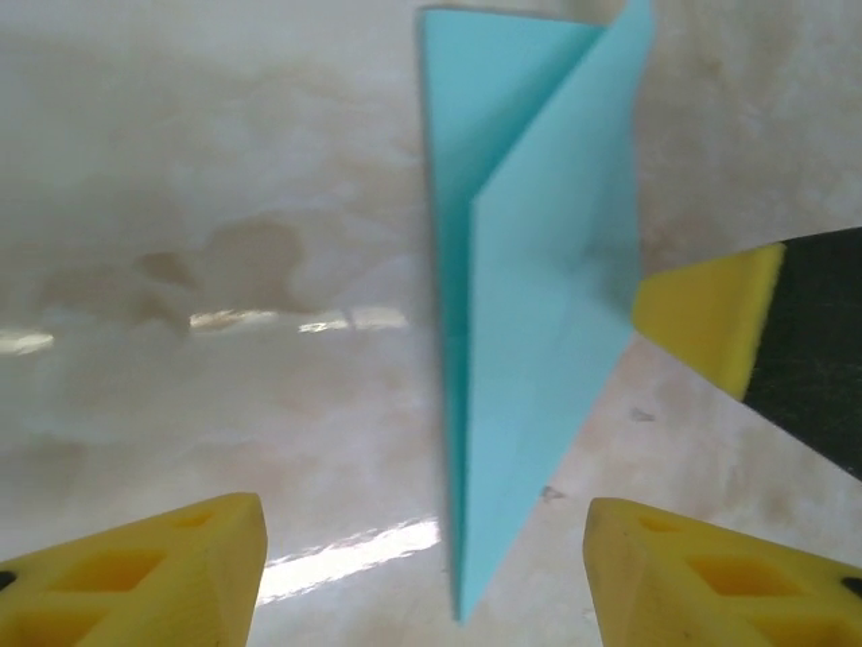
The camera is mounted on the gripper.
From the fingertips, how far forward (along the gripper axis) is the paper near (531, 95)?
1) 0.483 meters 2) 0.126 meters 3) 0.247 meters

2

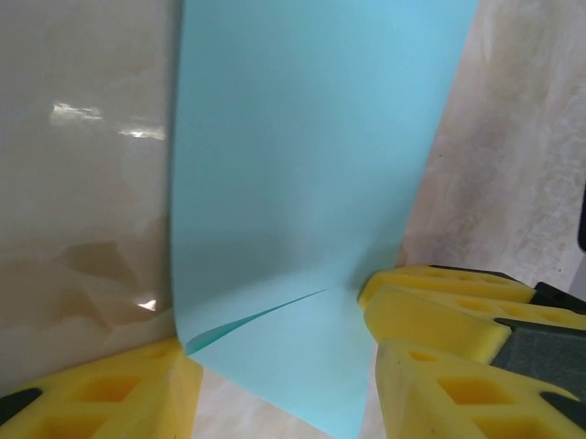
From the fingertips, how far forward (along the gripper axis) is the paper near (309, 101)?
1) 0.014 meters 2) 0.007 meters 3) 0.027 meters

3

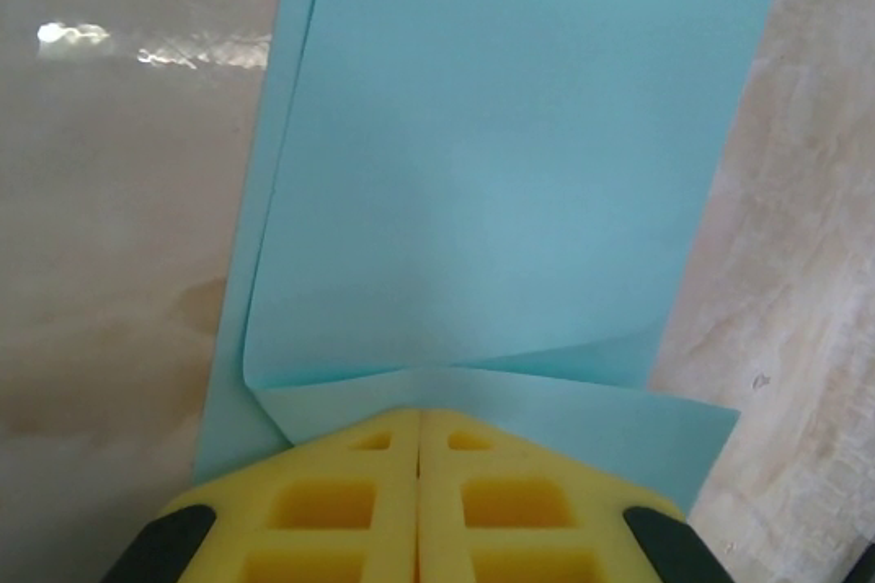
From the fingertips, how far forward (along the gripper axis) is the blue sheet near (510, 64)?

0.018 meters

